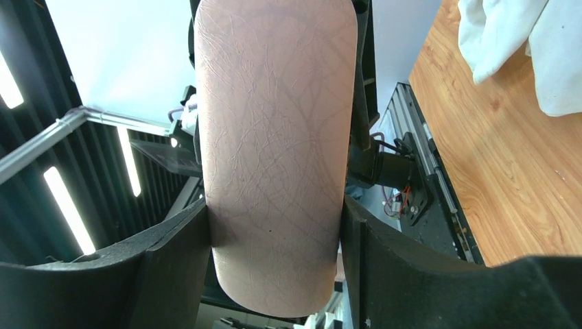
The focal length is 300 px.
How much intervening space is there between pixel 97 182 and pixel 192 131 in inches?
150.90

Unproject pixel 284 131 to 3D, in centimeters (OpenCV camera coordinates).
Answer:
(-0.1, -1.1, 10.9)

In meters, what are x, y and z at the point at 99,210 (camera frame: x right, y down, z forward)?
(-2.416, 0.613, 3.740)

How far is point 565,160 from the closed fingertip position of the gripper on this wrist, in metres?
0.258

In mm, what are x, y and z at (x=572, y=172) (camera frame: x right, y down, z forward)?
(231, 8, 237)

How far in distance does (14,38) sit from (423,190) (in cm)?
319.5

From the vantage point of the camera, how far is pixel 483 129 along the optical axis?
36.4cm

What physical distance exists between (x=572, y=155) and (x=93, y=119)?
1.206 m

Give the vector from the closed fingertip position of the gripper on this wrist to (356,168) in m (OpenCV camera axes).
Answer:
(0.123, -0.009, 0.357)

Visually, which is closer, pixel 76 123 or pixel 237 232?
pixel 237 232

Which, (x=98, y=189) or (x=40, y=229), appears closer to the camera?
(x=40, y=229)

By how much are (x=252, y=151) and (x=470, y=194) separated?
1.146ft

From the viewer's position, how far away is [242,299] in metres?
0.129

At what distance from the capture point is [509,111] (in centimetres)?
32.5

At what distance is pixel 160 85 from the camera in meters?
0.903

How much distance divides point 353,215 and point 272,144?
0.133ft

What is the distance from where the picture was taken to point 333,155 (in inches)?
4.57

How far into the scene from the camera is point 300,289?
0.417ft

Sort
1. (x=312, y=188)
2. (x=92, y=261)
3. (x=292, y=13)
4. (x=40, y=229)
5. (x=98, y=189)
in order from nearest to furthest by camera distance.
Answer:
(x=92, y=261) → (x=292, y=13) → (x=312, y=188) → (x=40, y=229) → (x=98, y=189)

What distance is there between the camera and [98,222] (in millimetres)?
3768

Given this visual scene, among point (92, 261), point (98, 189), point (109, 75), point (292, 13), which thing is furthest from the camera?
point (98, 189)

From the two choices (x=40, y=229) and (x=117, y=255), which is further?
(x=40, y=229)

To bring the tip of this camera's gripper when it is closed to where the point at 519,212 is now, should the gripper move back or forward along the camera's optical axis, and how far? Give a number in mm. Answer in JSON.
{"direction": "forward", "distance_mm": 131}

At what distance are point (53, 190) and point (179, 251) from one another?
12.378ft

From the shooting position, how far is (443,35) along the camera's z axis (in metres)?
0.545

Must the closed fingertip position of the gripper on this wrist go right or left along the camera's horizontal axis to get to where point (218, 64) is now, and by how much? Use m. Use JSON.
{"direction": "left", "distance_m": 0.019}

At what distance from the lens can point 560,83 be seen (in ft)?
0.754
